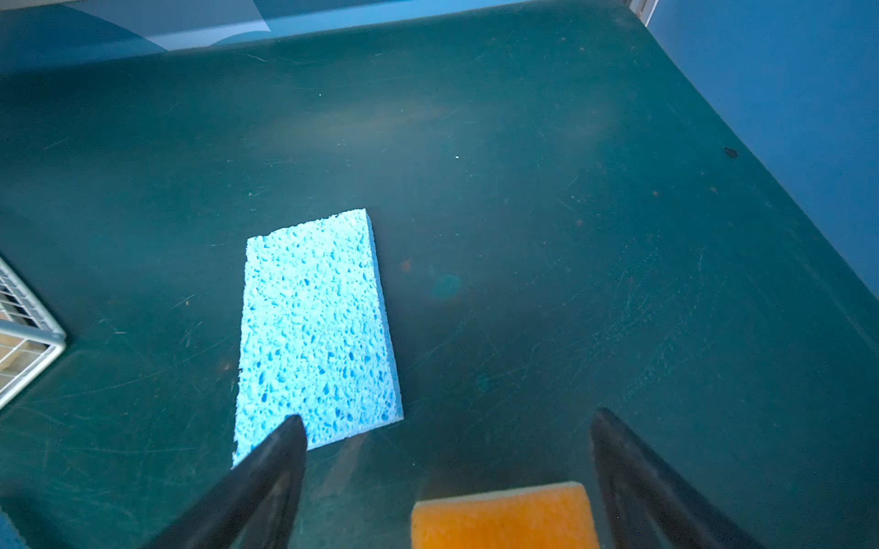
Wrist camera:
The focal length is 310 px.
Input: Suppose the camera faces due south. Is the orange sponge at pixel column 541, row 517 on the west or east side of the blue sponge at pixel column 318, row 367?
Output: west
Input: If the orange sponge at pixel column 541, row 517 were shoved sideways into the blue sponge at pixel column 318, row 367, which side of the orange sponge at pixel column 541, row 517 would take the hit, right or left, as the camera sees it?
Output: left
